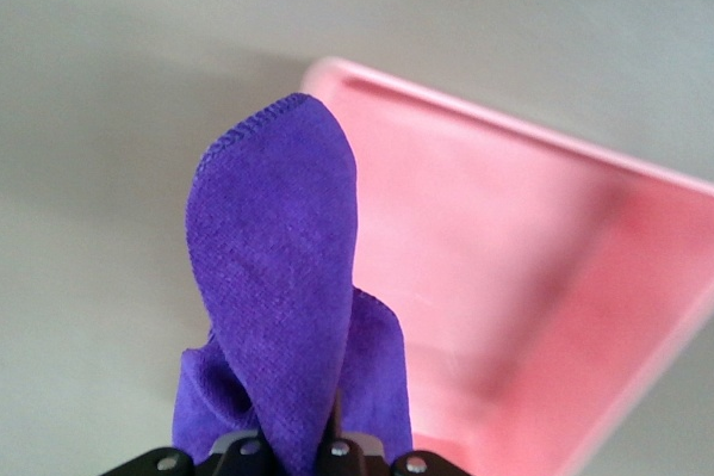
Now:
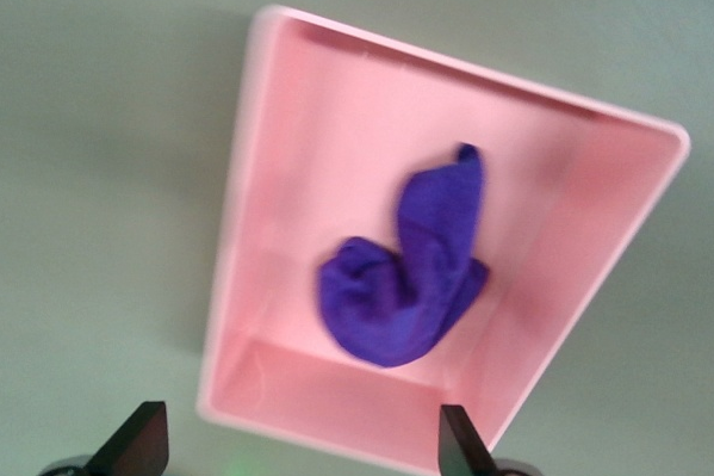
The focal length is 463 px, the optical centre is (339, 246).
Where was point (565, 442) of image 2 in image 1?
out of view
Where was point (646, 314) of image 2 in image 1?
[677, 368]
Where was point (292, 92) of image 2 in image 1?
hidden
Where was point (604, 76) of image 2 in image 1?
[654, 131]
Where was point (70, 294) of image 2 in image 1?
[55, 346]
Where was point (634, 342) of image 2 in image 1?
[663, 396]
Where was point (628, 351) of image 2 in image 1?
[656, 405]
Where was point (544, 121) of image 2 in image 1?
[588, 175]
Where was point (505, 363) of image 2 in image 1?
[540, 426]
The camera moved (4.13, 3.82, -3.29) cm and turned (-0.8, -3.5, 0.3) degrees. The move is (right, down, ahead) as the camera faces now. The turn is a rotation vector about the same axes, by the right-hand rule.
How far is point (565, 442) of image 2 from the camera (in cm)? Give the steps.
Same point in image 1: out of view, so can't triangulate
Depth by eye ≈ 49.9 cm
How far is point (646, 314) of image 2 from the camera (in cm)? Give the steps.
Same point in image 1: (677, 368)
Lens distortion: small
With the camera's turn undone = (677, 368) rotated by (0.8, 3.5, -0.3) degrees = (722, 365)
Parallax in x = 722 - 646 = 76 px
Pixels from centre = 722 - 339 = 383 px
Depth = (focal length × move right - pixels from centre × move ahead) / parallax = (463 × 4.13 - 383 × (-3.29)) / 76 = (1912.19 - (-1260.07)) / 76 = 3172.26 / 76 = 41.7 cm
